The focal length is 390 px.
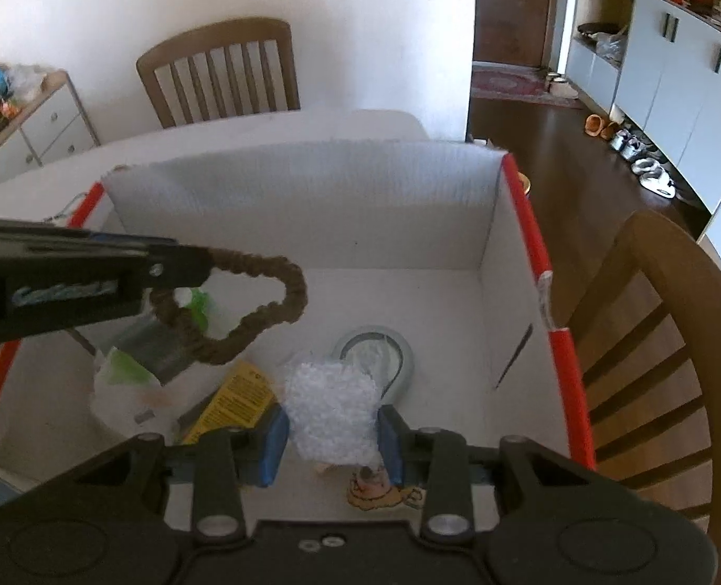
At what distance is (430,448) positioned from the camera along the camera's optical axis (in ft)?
0.315

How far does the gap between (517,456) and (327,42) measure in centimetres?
120.2

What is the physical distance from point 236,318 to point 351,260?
0.319 feet

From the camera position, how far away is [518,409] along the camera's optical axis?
182 mm

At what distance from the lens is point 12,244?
64mm

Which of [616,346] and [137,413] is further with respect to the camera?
[616,346]

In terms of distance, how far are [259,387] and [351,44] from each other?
1.115 m

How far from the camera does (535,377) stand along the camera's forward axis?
16.2 centimetres

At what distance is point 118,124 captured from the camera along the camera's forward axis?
1096 millimetres

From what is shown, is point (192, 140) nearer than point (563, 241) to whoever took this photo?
Yes

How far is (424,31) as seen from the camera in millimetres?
963

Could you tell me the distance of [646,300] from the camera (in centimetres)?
113.5

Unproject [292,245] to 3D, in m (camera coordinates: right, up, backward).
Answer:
(-0.051, 0.035, -0.288)

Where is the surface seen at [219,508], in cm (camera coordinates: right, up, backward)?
(-2.4, -3.7, -5.7)

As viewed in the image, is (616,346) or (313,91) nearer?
(616,346)

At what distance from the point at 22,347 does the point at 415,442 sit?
0.705ft

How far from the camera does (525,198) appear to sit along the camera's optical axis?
0.615ft

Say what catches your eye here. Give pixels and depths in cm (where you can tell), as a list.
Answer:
- red-edged white cardboard box (527, 211): 18.3 cm
- brown fabric scrunchie (248, 300)
- yellow printed packet (233, 400): 20.9 cm
- clear bubble-wrap bag (332, 410)
